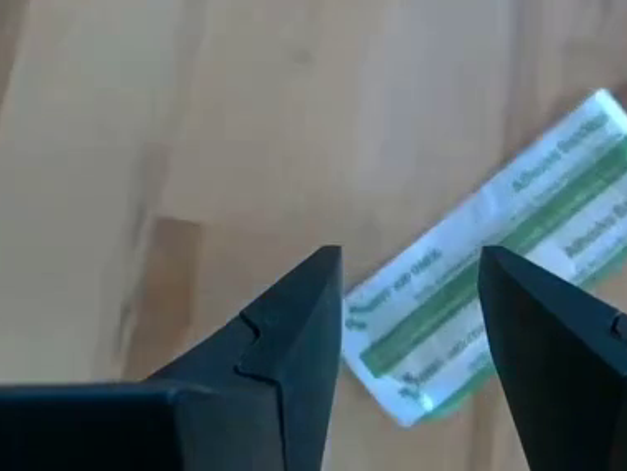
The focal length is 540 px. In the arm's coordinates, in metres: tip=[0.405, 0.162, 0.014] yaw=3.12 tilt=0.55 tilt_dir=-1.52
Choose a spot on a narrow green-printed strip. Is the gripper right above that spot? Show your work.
Narrow green-printed strip: at (381, 356)
Where the gripper would land: (416, 269)
Offset right in the image ~ -0.009 m
Offset up in the image ~ -0.020 m
Image right, in the arm's axes = (cos(yaw), sin(yaw)) = (cos(3.12), sin(3.12)) = (-1.000, 0.022)
Image up, in the arm's axes = (-sin(yaw), cos(yaw)) = (-0.022, -1.000)
Move = offset right * image right + offset up * image up = -0.009 * (-1.000, 0.022) + (-0.020) * (-0.022, -1.000) = (0.009, 0.020) m
Target = tip + move = (0.405, 0.162) + (0.009, 0.020) = (0.414, 0.182) m
Length of the move = sqrt(0.009**2 + 0.020**2) = 0.022 m
Lined up (within 0.02 m)? 0.022 >= 0.02, so no
